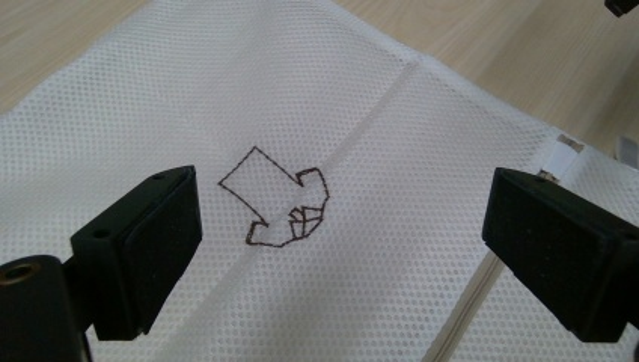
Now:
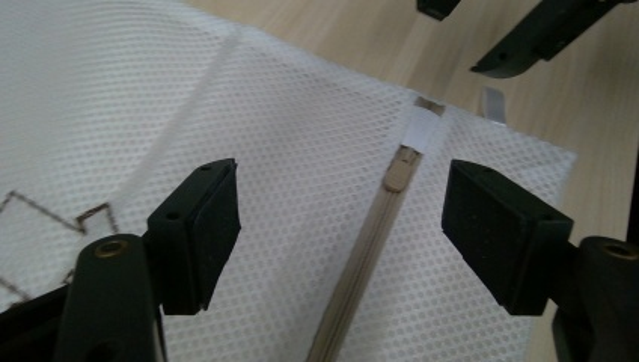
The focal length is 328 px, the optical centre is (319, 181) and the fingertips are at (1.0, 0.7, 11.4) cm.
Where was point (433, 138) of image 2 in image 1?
[570, 168]
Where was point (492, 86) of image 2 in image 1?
[626, 136]
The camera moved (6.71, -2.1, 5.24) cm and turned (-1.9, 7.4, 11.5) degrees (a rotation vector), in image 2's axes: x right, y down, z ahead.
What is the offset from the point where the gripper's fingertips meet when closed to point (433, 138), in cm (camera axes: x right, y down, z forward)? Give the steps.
In image 1: (570, 168)
Lens distortion: small
With the camera's turn undone = (570, 168) rotated by (1.9, -7.4, -11.5) degrees = (502, 117)
Parallax in x = 502 - 433 = 69 px
Pixels from centre = 502 - 319 = 183 px
Depth = (focal length * move right - pixels from centre * move ahead) / parallax = (328 * 6.71 - 183 * 5.24) / 69 = (2200.88 - 958.92) / 69 = 1241.96 / 69 = 18.0 cm
Right of the camera = (x - centre x) * depth / focal length = (433 - 319) * 18.0 / 328 = 6.3 cm
Down from the camera = (y - centre y) * depth / focal length = (138 - 181) * 18.0 / 328 = -2.4 cm
Offset = (right, down, depth) - fingertips = (6.3, -2.4, 18.0) - (1.0, 0.7, 11.4) = (5.3, -3.1, 6.6) cm
Between the fingers? no
